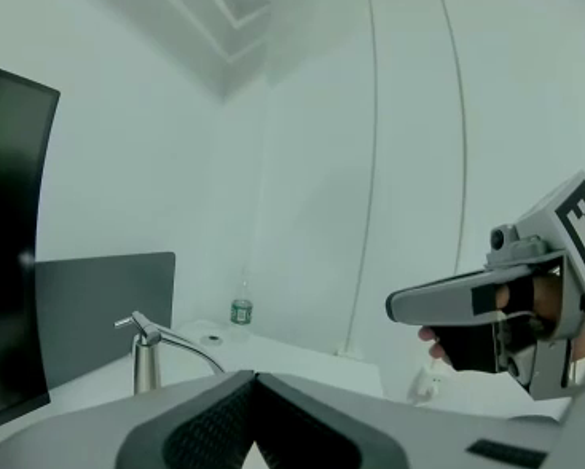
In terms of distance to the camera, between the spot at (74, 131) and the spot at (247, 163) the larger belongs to the spot at (247, 163).
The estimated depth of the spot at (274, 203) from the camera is 851 millimetres.
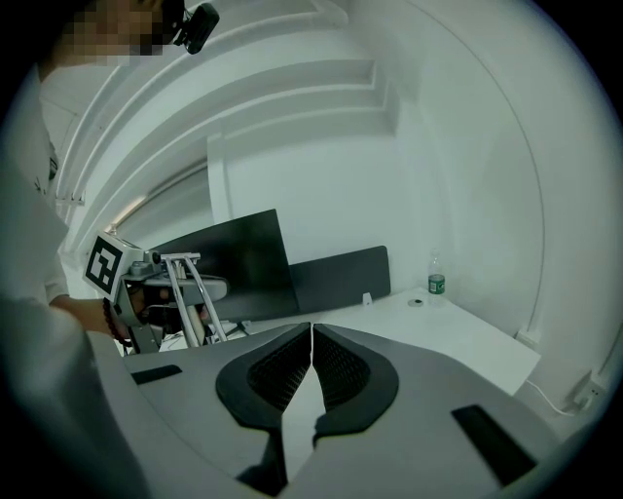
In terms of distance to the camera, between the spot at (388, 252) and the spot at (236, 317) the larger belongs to the spot at (388, 252).
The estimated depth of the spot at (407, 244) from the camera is 653 millimetres.
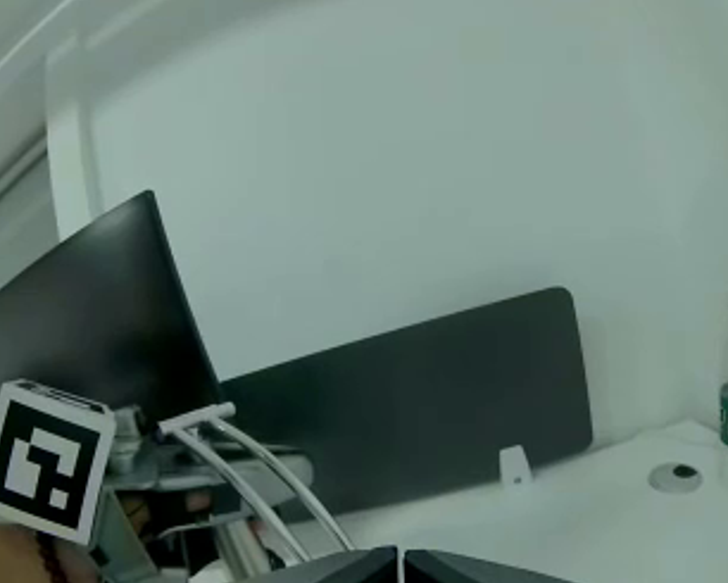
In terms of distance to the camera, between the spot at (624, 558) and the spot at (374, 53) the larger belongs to the spot at (374, 53).
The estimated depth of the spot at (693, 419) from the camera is 417 millimetres.
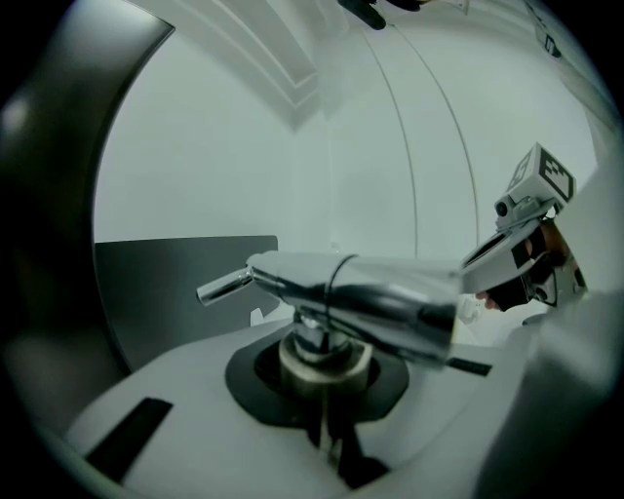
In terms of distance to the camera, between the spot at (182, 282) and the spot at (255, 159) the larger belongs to the spot at (255, 159).
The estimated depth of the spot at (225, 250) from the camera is 287 millimetres.
